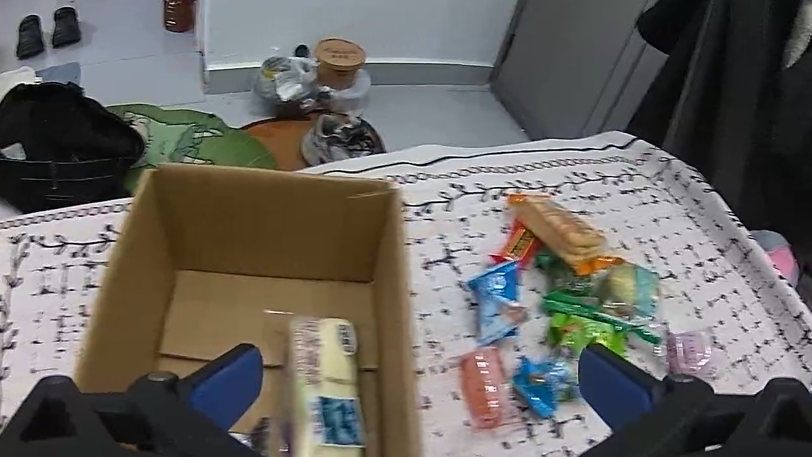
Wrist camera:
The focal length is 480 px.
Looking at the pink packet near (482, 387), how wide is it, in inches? 1.1 in
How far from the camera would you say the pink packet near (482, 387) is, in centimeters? 29.5 cm
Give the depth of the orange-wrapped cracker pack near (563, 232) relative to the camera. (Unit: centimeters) 35.9 cm
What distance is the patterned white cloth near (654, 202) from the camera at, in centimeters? 47.9 cm
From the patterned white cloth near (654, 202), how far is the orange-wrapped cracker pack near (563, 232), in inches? 7.5 in
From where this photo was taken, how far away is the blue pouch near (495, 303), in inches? 13.0 in
